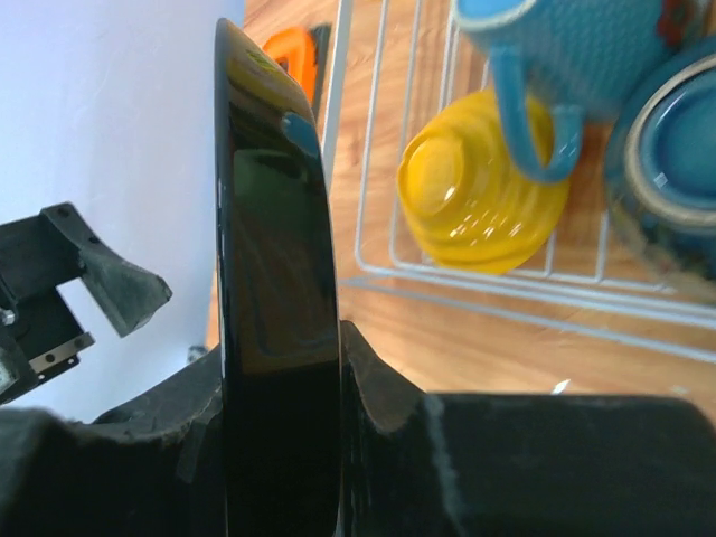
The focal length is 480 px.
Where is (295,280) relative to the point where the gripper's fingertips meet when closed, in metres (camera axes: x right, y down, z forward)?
(0.006, -0.015, -0.056)

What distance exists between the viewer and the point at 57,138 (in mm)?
617

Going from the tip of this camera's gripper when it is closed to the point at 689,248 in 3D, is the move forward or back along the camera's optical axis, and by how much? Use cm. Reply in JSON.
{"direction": "forward", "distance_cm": 3.9}

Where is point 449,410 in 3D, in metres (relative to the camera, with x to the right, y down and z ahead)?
(0.006, 0.010, 0.035)

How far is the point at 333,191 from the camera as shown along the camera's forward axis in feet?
1.655

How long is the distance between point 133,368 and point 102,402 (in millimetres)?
66

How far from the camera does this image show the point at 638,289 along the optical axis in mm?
277

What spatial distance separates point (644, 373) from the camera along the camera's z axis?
0.273m

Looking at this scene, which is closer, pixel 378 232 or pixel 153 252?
pixel 378 232

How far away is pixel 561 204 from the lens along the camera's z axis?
28.2 cm

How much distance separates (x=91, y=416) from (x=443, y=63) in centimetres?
68.4

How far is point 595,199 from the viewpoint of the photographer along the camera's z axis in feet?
0.980

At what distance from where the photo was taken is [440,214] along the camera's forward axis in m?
0.298

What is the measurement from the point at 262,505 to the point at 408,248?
1.124ft

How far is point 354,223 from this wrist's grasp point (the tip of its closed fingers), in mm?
335

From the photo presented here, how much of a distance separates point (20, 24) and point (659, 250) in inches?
28.88

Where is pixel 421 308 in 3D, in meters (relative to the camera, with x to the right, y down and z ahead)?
(0.051, 0.033, 0.402)

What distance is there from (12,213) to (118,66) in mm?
249

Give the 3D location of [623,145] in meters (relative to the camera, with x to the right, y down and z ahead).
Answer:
(0.107, -0.049, 0.201)

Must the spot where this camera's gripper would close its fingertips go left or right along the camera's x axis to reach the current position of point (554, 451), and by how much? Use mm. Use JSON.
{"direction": "right", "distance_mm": 31}

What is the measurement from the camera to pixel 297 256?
0.094 m

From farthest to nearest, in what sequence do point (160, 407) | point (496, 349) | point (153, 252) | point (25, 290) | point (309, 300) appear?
point (153, 252)
point (496, 349)
point (25, 290)
point (309, 300)
point (160, 407)

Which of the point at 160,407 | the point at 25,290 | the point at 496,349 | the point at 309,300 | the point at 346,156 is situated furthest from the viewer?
the point at 346,156

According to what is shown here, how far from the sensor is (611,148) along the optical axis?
0.709 feet

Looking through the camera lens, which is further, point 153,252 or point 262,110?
point 153,252

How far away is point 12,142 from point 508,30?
643 millimetres

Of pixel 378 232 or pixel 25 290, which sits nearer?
pixel 25 290
